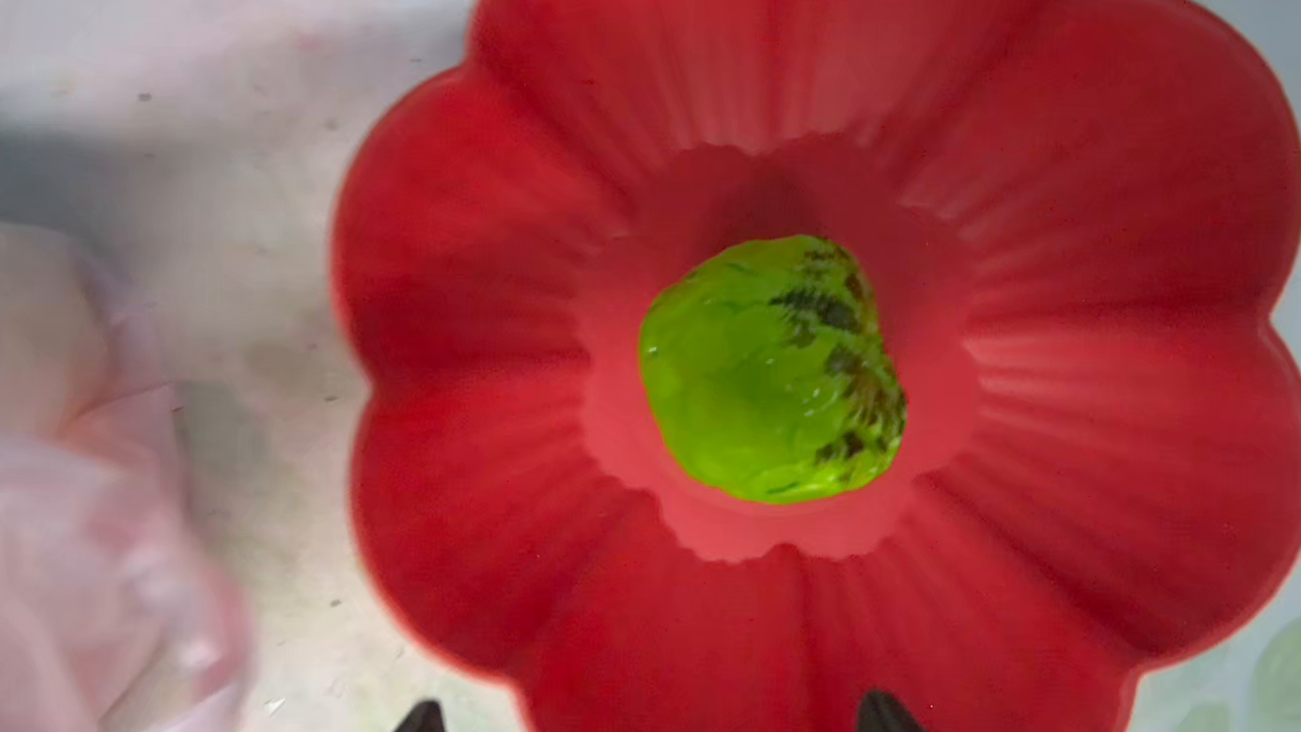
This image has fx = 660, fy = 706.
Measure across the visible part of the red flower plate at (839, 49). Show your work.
Physical span ≈ 23.5 cm
Opposite edges: (363, 362), (1272, 305)
Apparent span = √((1272 - 363)² + (362 - 305)²) = 911 px
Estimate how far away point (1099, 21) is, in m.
0.167
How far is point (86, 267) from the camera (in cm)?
24.3
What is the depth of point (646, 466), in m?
0.228
